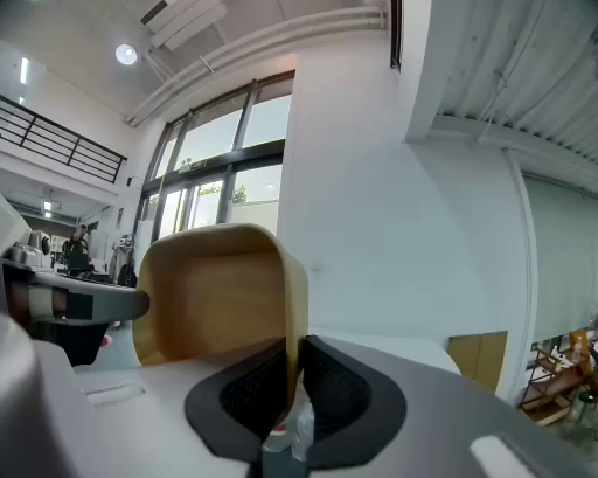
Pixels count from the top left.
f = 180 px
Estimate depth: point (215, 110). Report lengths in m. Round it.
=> 2.91 meters
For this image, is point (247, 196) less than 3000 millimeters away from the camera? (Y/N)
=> Y
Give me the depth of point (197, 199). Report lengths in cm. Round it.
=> 246 centimeters
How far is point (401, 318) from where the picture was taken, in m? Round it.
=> 1.09 meters
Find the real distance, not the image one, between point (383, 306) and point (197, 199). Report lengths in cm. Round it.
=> 273 centimeters
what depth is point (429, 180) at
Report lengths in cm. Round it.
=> 121 centimeters
